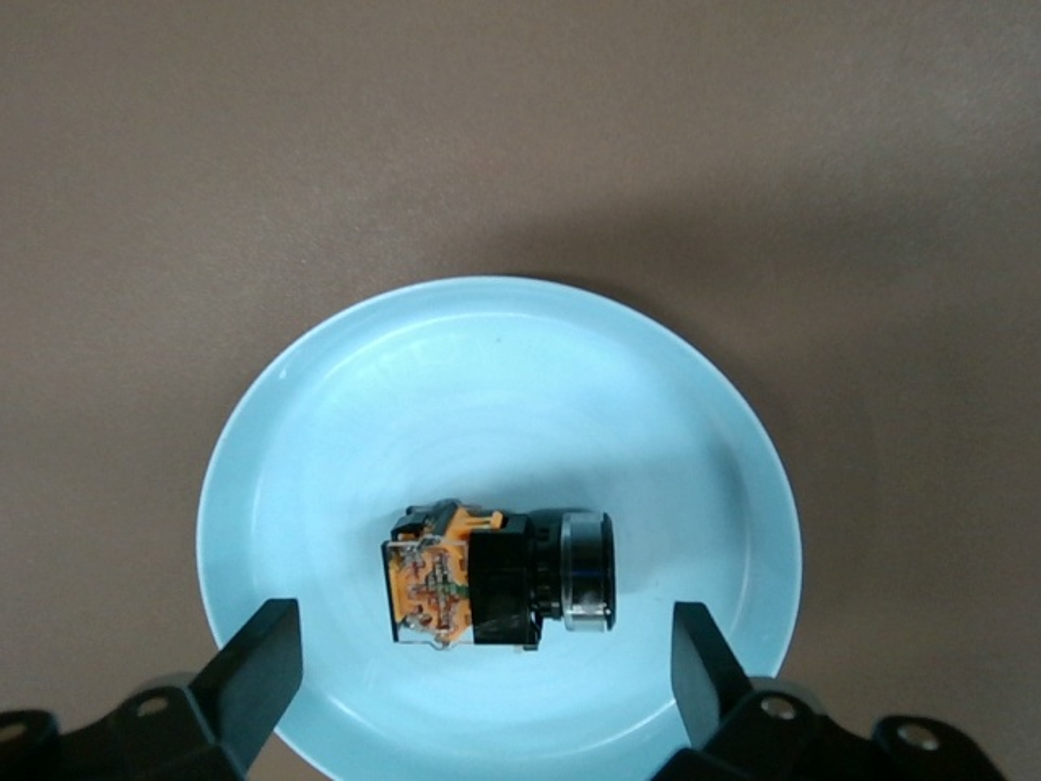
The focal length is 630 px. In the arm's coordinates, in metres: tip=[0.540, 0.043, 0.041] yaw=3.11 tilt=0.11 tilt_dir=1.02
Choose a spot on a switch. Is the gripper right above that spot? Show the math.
Switch: pixel (495, 578)
Spot straight below the gripper: (492, 606)
Error right in the image ~ 0.001 m
Error up in the image ~ 0.009 m
Image right, in the arm's axes = (cos(yaw), sin(yaw)) = (cos(3.11), sin(3.11)) = (-1.000, 0.032)
Image up, in the arm's axes = (-sin(yaw), cos(yaw)) = (-0.032, -1.000)
Move = error right * image right + error up * image up = 0.001 * (-1.000, 0.032) + 0.009 * (-0.032, -1.000) = (-0.001, -0.009) m
Target = tip + move = (0.540, 0.043) + (-0.001, -0.009) = (0.539, 0.034) m
Length of the move = sqrt((-0.001)**2 + (-0.009)**2) = 0.009 m
Lined up (within 0.02 m)? 0.009 < 0.02, so yes
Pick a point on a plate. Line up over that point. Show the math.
Plate: pixel (490, 350)
Spot straight below the gripper: (492, 606)
Error right in the image ~ -0.001 m
Error up in the image ~ 0.070 m
Image right, in the arm's axes = (cos(yaw), sin(yaw)) = (cos(3.11), sin(3.11)) = (-1.000, 0.032)
Image up, in the arm's axes = (-sin(yaw), cos(yaw)) = (-0.032, -1.000)
Move = error right * image right + error up * image up = -0.001 * (-1.000, 0.032) + 0.070 * (-0.032, -1.000) = (-0.001, -0.070) m
Target = tip + move = (0.540, 0.043) + (-0.001, -0.070) = (0.539, -0.027) m
Length of the move = sqrt((-0.001)**2 + (-0.070)**2) = 0.070 m
Lined up before the move (within 0.02 m)? 0.070 >= 0.02, so no
